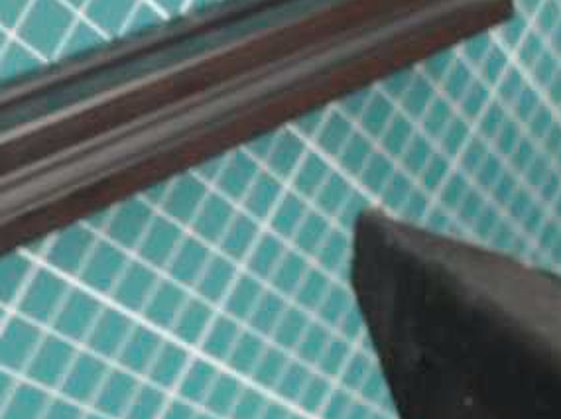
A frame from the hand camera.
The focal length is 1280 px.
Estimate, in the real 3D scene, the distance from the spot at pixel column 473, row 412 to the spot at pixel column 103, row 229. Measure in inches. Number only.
4.5
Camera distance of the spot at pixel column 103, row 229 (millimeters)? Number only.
234
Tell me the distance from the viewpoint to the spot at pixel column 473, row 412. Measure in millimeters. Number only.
133
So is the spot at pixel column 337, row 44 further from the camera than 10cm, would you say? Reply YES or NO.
YES.
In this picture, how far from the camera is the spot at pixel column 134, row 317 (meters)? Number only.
0.248
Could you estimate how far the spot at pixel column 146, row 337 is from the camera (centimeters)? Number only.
25.2
